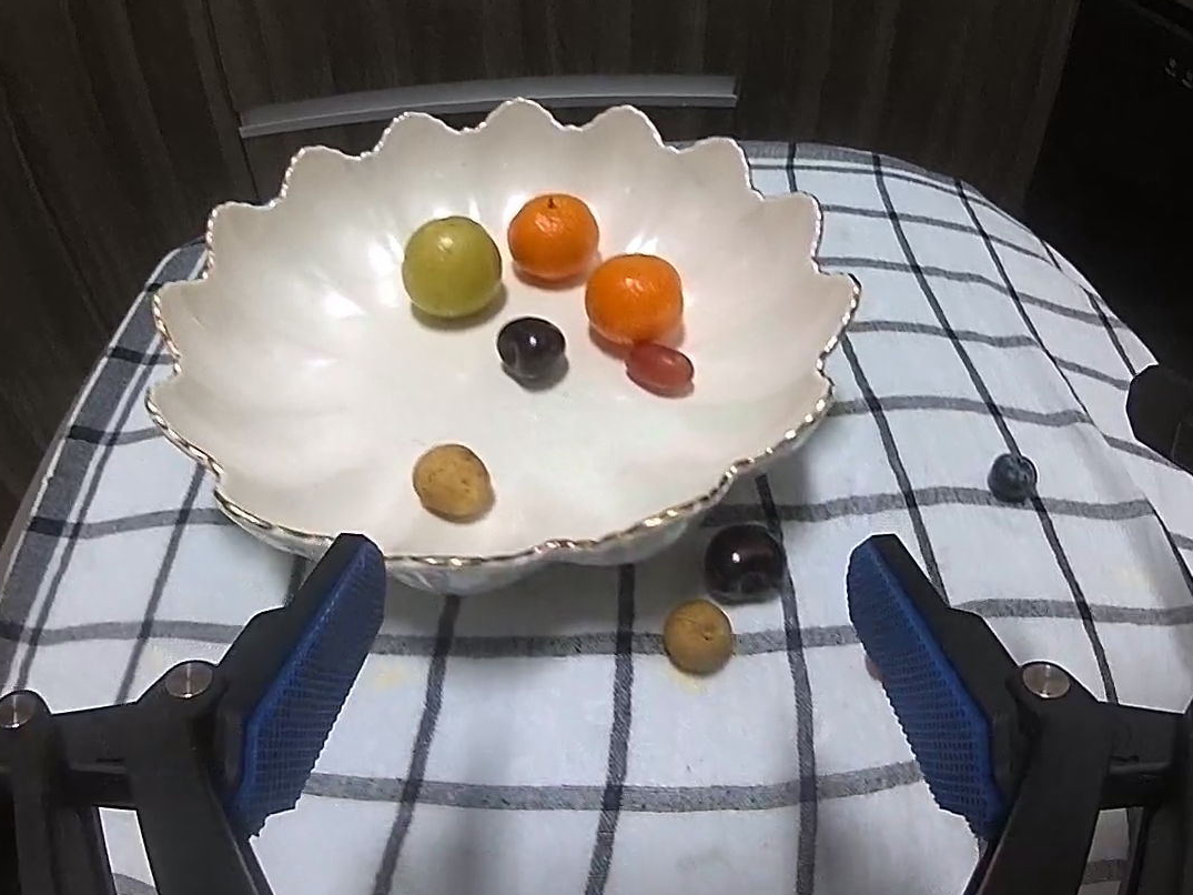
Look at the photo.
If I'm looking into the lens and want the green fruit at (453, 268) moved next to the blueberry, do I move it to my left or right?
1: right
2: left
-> 2: left
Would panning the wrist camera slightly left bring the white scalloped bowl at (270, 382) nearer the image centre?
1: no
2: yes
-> 2: yes
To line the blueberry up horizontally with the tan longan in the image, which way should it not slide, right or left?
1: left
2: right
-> 2: right
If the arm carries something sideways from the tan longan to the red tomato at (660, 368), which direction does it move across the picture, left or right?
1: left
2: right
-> 2: right
